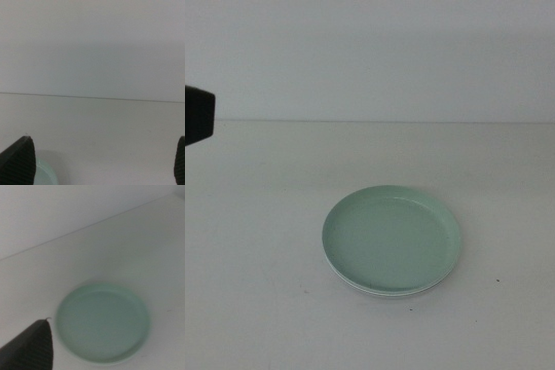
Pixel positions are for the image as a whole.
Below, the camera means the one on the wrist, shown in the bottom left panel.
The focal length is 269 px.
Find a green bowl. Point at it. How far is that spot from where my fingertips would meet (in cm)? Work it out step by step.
Where the fingertips would meet: pixel (137, 334), depth ≈ 11.9 cm
Green bowl: pixel (102, 321), depth ≈ 55.6 cm
Forward = object depth − fingertip depth = 55.6 − 11.9 = 43.7 cm
Right of the fingertips ≈ -5.8 cm
Down from the fingertips ≈ 8.0 cm
Straight-line distance = √(forward² + right² + down²) = √(43.7² + (-5.8)² + 8.0²) = 44.8 cm
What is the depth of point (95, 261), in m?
0.678
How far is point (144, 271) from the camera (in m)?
0.666
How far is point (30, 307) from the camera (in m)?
0.572
